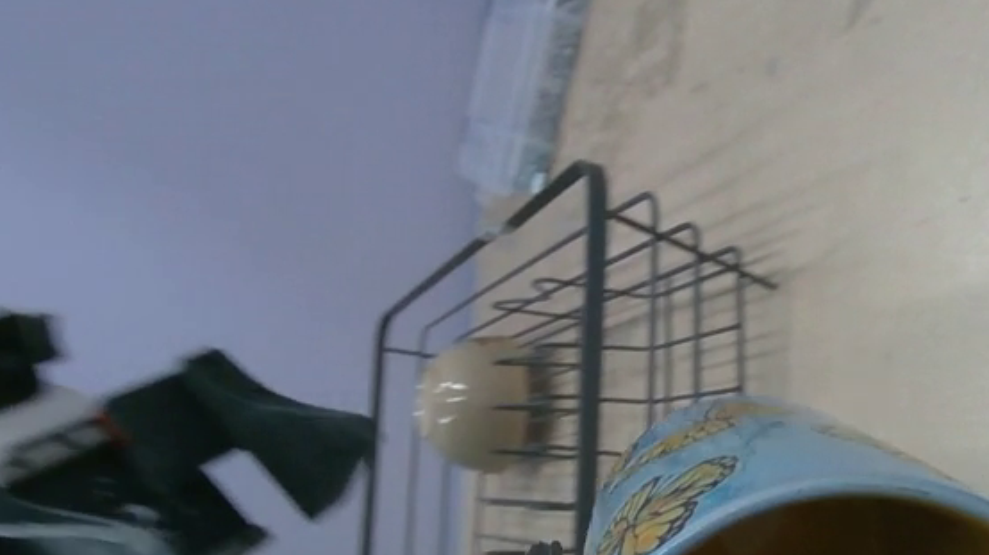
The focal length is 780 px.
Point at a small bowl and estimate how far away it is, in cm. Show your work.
Pixel: (472, 413)
Edge pixels: (473, 339), (473, 468)
Size in pixels = 468 - 339 = 129 px
Actual size: about 9.9 cm
Distance from the camera = focal length * actual size / size in pixels = 780 * 9.9 / 129 = 59.9 cm
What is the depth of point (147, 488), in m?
0.343
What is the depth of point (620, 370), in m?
0.523
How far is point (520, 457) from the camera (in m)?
0.607
